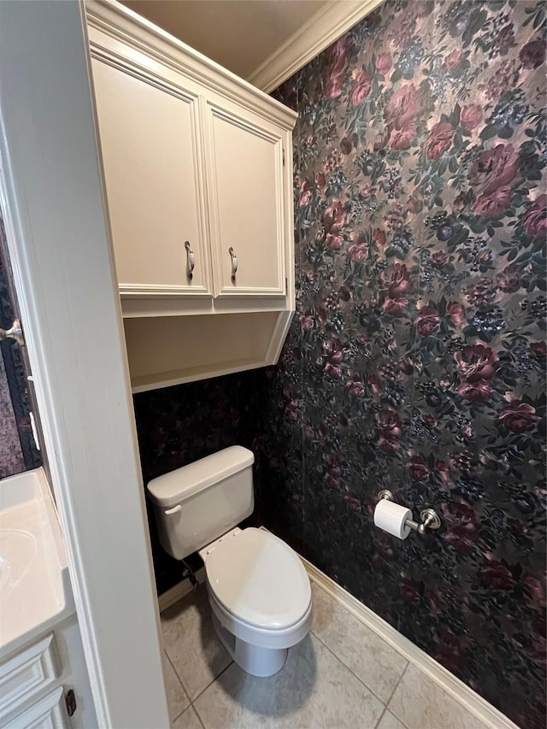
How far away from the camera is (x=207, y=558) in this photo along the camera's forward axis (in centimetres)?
137

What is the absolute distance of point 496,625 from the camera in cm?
104

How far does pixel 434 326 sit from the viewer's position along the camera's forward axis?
1.03 m

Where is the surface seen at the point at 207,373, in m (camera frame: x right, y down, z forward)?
(-0.31, 0.04, 1.45)

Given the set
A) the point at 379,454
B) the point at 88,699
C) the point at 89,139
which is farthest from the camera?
the point at 379,454

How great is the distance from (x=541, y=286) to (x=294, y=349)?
0.91m

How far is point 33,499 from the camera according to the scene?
1.14 metres

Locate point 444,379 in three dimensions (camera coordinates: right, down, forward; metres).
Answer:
(0.57, 0.05, 1.03)

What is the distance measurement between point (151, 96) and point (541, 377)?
4.67 ft

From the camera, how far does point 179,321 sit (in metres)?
1.37

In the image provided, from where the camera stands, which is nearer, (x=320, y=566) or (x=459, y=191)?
(x=459, y=191)

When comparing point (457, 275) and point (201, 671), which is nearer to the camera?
point (457, 275)

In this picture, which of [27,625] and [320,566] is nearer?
[27,625]

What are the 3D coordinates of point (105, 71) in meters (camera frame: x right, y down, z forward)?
(-0.48, -0.83, 0.88)

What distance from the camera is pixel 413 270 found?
1047 mm

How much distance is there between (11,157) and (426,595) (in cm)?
173

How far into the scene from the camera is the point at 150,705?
74 cm

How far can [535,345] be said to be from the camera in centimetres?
85

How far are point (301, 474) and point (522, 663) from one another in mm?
979

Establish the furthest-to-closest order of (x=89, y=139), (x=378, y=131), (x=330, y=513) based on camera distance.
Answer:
(x=330, y=513) → (x=378, y=131) → (x=89, y=139)

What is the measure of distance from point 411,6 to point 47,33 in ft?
3.47

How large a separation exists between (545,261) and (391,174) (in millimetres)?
542

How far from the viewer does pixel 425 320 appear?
1045 mm
